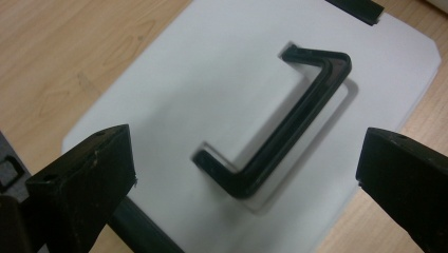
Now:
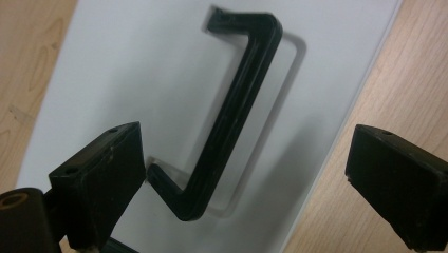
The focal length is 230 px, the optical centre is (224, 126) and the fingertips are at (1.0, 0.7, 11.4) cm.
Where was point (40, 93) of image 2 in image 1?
[112, 69]
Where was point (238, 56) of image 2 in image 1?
[301, 83]
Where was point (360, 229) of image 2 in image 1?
out of view
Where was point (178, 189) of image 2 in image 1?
[230, 172]
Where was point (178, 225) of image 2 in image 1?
[215, 208]
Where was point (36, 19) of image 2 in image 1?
[134, 15]
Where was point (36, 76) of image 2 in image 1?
[114, 56]
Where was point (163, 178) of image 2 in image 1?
[214, 162]
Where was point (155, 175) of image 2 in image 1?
[207, 159]
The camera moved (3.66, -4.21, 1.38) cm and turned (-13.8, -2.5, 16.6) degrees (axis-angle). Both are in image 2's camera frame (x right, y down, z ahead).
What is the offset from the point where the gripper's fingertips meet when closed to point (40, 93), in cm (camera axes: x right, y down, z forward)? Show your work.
Same point in image 1: (112, 69)
Lens distortion: small
Without the rotation = (112, 69) rotated by (13.8, 2.5, -16.6) degrees = (96, 45)
Shift in x = 96 - 40 = 56 px
Pixels from centre = 96 - 224 = -128 px
Depth = (focal length * move right - pixels from centre * move ahead) / shift = (230 * 3.66 - (-128) * 1.38) / 56 = (841.8 - (-176.64)) / 56 = 1018.44 / 56 = 18.2 cm
Right of the camera: about -14.7 cm
Down from the camera: about -2.7 cm
From the fingertips = (right, down, depth) - fingertips = (-14.7, -2.7, 18.2) - (1.0, 0.7, 11.4) = (-15.7, -3.4, 6.8) cm
Would closing now pinch that exact spot? no
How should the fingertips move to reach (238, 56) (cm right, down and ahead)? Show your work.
Same point in image 1: (301, 83)
Lens distortion: small
Without the rotation = (301, 83) rotated by (13.8, 2.5, -16.6) degrees = (294, -4)
Shift in y = -4 - 56 = -60 px
Pixels from centre = -4 - 126 = -130 px
Depth = (focal length * move down - pixels from centre * move ahead) / shift = (230 * (-4.21) - (-130) * 1.38) / (-60) = (-968.3 - (-179.4)) / (-60) = -788.9 / (-60) = 13.1 cm
Right of the camera = (x - centre x) * depth / focal length = (238 - 224) * 13.1 / 230 = 0.8 cm
Down from the camera = (y - centre y) * depth / focal length = (56 - 126) * 13.1 / 230 = -4.0 cm
From the fingertips = (right, down, depth) - fingertips = (0.8, -4.0, 13.1) - (1.0, 0.7, 11.4) = (-0.2, -4.7, 1.7) cm
Would closing now pinch that exact spot? no
